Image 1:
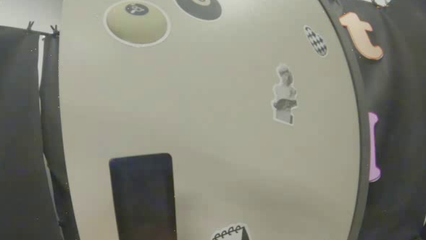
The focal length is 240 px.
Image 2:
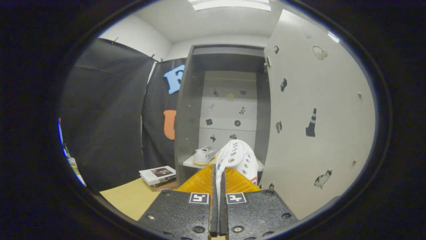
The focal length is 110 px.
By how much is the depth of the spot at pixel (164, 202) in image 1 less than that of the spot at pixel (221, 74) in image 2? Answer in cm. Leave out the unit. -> 57.3
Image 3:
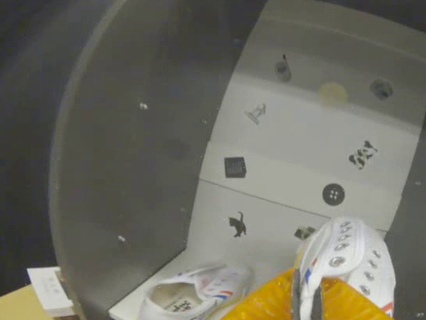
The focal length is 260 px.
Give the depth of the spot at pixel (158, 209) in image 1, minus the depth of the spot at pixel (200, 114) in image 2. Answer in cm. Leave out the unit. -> -57.8
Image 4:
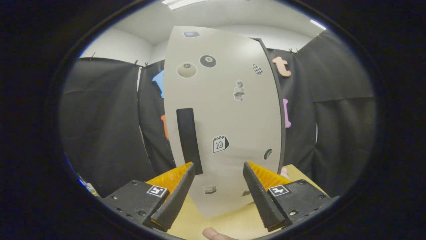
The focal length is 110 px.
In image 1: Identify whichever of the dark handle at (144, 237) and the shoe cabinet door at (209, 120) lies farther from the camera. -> shoe cabinet door
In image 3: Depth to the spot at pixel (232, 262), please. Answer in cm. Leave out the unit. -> 44.0
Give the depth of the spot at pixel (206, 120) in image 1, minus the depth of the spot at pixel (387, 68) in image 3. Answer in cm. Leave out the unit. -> -19.2
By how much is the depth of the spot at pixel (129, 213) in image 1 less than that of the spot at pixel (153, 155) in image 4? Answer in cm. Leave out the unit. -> 87.7
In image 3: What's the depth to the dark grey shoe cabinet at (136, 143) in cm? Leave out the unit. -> 26.3
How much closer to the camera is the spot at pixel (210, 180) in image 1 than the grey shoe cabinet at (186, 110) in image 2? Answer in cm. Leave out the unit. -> 29.6
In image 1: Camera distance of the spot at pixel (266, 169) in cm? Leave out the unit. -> 17.3
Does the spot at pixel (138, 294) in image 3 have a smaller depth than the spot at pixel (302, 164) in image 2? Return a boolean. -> false
